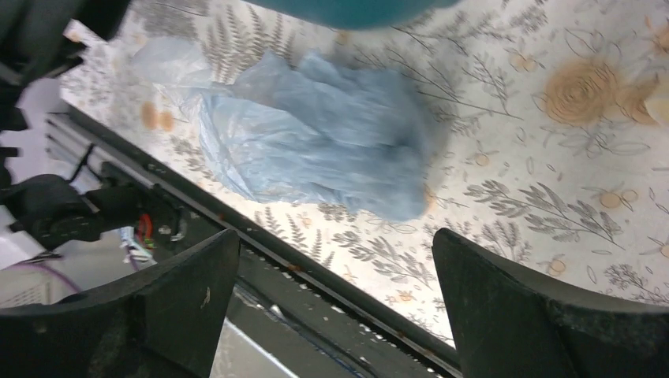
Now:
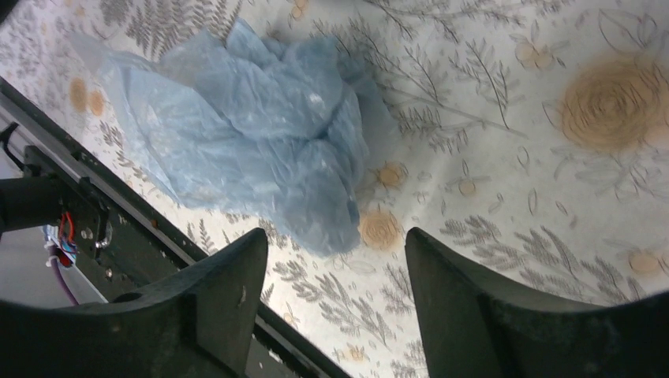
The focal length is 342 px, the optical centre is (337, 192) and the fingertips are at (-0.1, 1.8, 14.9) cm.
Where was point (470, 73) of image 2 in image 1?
[478, 77]
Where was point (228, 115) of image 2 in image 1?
[320, 129]
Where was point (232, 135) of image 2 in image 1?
[324, 144]
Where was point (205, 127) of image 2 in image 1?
[300, 139]
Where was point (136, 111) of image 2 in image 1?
[219, 128]
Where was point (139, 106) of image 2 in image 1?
[224, 125]
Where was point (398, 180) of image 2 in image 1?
[430, 159]
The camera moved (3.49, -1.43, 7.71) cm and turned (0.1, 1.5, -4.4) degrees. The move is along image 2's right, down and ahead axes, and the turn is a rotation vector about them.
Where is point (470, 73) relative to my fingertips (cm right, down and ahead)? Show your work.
Same point in image 1: (478, 77)
Lens distortion: small, but the shift is too small to rely on once the turn is undone
Estimated depth ≈ 19.1 cm
Right of the camera = (x - centre x) * depth / focal length = (470 - 337) * 19.1 / 342 = 7.4 cm
Down from the camera = (y - centre y) * depth / focal length = (73 - 192) * 19.1 / 342 = -6.6 cm
Offset = (right, down, depth) - fingertips = (7.4, -6.6, 19.1) - (-0.1, 1.8, 14.9) = (7.5, -8.4, 4.2) cm
Between the fingers? no
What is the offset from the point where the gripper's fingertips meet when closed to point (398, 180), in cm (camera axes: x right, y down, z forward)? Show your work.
Same point in image 1: (430, 159)
Lens distortion: small
Corrected for the turn = (430, 159) rotated by (-0.1, -1.5, 4.4) degrees = (423, 167)
Shift in x = 423 - 398 = 25 px
Pixels from centre = 423 - 337 = 86 px
Depth = (focal length * move right - pixels from centre * move ahead) / shift = (342 * 3.49 - 86 * 7.71) / 25 = (1193.58 - 663.06) / 25 = 530.52 / 25 = 21.2 cm
Right of the camera = (x - centre x) * depth / focal length = (398 - 337) * 21.2 / 342 = 3.8 cm
Down from the camera = (y - centre y) * depth / focal length = (180 - 192) * 21.2 / 342 = -0.7 cm
Offset = (right, down, depth) - fingertips = (3.8, -0.7, 21.2) - (-0.1, 1.8, 14.9) = (3.9, -2.5, 6.3) cm
Between the fingers? no
